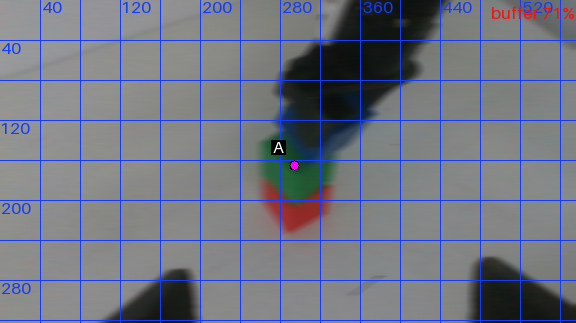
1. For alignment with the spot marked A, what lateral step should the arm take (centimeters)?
Left: 2.9cm.
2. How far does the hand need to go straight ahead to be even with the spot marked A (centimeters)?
About 28.3cm.
